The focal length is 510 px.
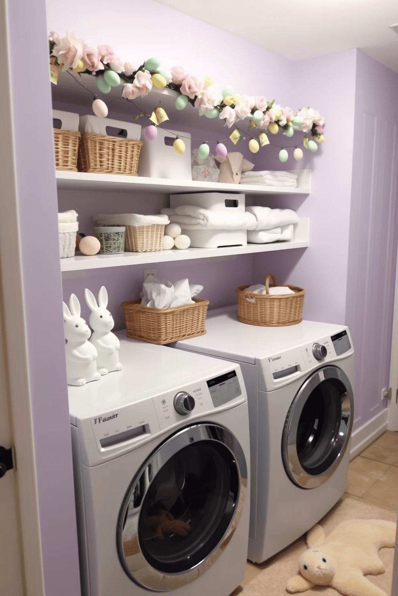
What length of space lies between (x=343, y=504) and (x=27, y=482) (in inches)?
73.9

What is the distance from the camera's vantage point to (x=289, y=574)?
81.8 inches

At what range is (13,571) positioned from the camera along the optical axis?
1228 millimetres

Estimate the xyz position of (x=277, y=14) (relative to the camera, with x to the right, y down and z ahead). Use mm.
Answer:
(336, -1223, 2186)

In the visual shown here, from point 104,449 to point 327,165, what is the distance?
196cm

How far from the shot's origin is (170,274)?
8.39 ft

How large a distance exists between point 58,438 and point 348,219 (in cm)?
194

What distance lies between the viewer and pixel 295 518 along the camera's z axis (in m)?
2.19

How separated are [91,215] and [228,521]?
4.34 ft

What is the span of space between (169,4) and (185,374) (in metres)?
1.55

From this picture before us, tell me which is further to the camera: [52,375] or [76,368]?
[76,368]

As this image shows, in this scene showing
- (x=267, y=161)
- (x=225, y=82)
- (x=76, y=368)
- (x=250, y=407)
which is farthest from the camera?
(x=267, y=161)

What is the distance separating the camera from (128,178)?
1.84 meters

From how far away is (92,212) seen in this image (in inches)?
84.7

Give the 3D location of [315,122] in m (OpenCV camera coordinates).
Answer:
(0.60, -0.91, 2.62)

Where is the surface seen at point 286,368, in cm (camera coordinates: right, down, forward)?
(36, 29, 206)

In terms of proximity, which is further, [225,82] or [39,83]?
[225,82]

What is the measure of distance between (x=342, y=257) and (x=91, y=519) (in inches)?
74.2

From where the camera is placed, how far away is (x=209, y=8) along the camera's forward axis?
216 centimetres

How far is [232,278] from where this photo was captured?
9.69 ft

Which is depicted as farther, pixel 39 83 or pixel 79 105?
pixel 79 105

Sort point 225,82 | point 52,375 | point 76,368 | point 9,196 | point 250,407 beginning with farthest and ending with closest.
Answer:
1. point 225,82
2. point 250,407
3. point 76,368
4. point 52,375
5. point 9,196

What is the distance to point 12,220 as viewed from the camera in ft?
3.58
